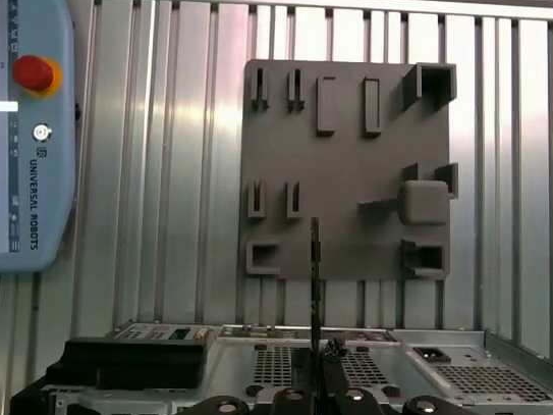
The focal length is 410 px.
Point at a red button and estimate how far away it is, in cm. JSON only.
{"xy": [32, 72], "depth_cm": 33.8}
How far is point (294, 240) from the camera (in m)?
0.394
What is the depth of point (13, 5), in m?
0.366
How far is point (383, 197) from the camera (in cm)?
39.9
